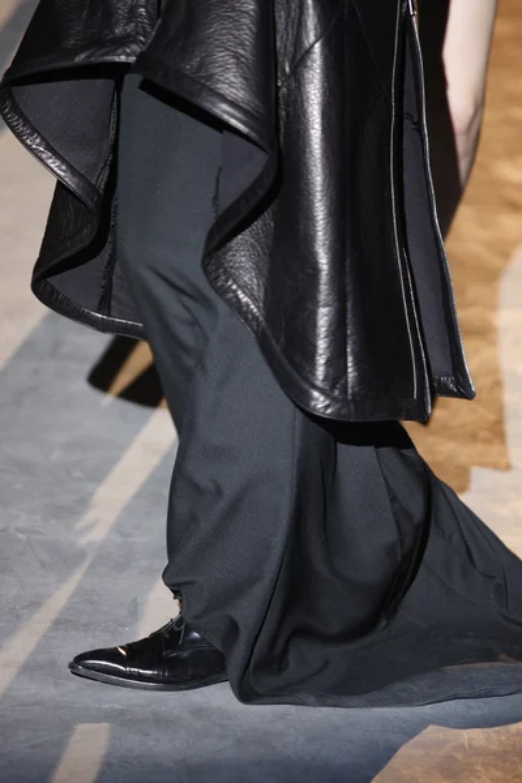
(1) The shoe sole at <145, 685> to the black dress shoe at <157, 660>, how far (centimeters)?
Solution: Looks like 4 cm.
(2) Give an estimate of the distance between the point at <329, 535> and the point at <359, 110>. (in centimeters)
Solution: About 56 cm.
(3) Kindly provide the distance between the point at <179, 371> and the point at <273, 272>. (in centimeters)
Solution: Roughly 25 cm.
(4) How far off is the black dress shoe at <157, 660> from whoever took this picture (centimeters)?
Solution: About 231 cm from the camera.
(5) In this picture, how far from the camera is the point at <329, 535> (centimeters)?
Solution: About 226 cm.
(6) What distance is the shoe sole from the camera at (centimeters)?
Solution: It's about 229 cm away.
